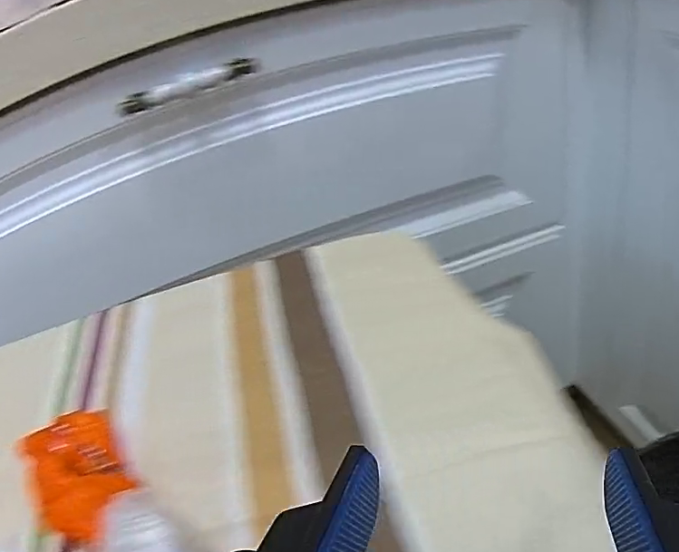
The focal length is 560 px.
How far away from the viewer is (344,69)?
0.490m

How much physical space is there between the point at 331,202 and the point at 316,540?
480 mm

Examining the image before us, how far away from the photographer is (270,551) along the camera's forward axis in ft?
0.283

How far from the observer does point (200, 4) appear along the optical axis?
15.99 inches

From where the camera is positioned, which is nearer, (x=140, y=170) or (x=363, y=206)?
(x=140, y=170)

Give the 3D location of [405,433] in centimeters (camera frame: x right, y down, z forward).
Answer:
(2.8, 7.0, 24.3)

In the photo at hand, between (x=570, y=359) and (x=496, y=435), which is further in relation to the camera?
(x=570, y=359)

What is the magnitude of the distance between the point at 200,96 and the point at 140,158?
0.075m

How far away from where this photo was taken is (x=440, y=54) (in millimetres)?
509

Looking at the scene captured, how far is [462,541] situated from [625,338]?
1.902ft

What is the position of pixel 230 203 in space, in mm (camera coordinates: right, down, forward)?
(-104, -68, 520)

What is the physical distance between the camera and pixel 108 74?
1.382 feet

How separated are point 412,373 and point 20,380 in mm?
285

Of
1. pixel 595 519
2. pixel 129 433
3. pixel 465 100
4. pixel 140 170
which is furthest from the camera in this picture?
pixel 465 100

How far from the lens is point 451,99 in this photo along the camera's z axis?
1.765 feet

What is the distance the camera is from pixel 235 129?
0.488 meters

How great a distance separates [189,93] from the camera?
1.428 feet

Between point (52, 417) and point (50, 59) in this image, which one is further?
point (50, 59)

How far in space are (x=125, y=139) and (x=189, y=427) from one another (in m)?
0.288

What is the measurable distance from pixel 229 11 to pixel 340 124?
156mm

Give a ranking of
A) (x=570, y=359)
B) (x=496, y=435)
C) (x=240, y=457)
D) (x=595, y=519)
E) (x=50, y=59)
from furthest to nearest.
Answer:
1. (x=570, y=359)
2. (x=50, y=59)
3. (x=240, y=457)
4. (x=496, y=435)
5. (x=595, y=519)

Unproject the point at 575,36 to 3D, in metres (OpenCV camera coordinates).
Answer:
(0.242, -0.271, 0.537)

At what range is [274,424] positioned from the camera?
266 mm
